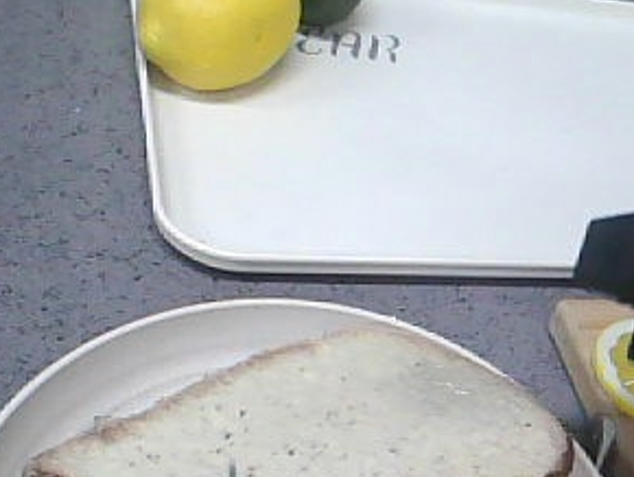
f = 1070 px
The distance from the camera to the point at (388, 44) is 59.4 cm.
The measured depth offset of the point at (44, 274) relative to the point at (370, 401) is 8.6 cm.
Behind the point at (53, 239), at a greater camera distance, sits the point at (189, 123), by 7.4 cm.
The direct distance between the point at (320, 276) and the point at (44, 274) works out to 10.5 cm.
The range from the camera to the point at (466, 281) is 45.0 cm.
